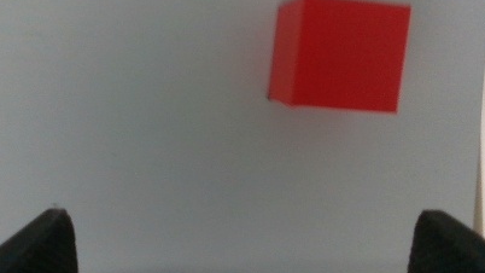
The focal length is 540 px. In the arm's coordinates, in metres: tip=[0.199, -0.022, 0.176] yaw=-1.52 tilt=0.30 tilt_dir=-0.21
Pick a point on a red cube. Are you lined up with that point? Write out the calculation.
Red cube: at (338, 53)
Where the gripper would land: (200, 146)
Offset right in the picture ≈ 0.059 m
Offset up in the picture ≈ 0.048 m
Picture right, in the arm's axes = (cos(yaw), sin(yaw)) = (cos(-1.52), sin(-1.52)) = (0.051, -0.999)
Picture up, in the arm's axes = (-sin(yaw), cos(yaw)) = (0.999, 0.051)
Move = offset right × picture right + offset up × picture up = 0.059 × (0.051, -0.999) + 0.048 × (0.999, 0.051) = (0.051, -0.056) m
Target = tip + move = (0.199, -0.022) + (0.051, -0.056) = (0.250, -0.078) m
Length of the move = √(0.051² + (-0.056)²) = 0.076 m
Lined up (within 0.02 m)? 0.076 ≥ 0.02, so no
